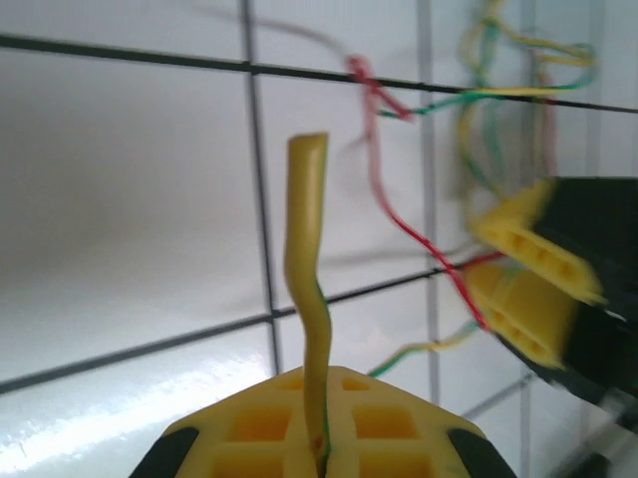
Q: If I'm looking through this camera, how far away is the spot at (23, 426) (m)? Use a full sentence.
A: Looking through the camera, the spot at (23, 426) is about 0.121m away.
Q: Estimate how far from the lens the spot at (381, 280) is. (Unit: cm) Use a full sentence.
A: In this image, the depth of the spot at (381, 280) is roughly 19.9cm.
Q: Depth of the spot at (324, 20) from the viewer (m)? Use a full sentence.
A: The spot at (324, 20) is at a depth of 0.169m.
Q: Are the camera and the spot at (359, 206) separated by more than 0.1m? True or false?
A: true
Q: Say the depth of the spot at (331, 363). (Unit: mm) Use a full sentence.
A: Relative to the camera, the spot at (331, 363) sits at a depth of 186mm.
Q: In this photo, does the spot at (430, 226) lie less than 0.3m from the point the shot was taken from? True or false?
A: true
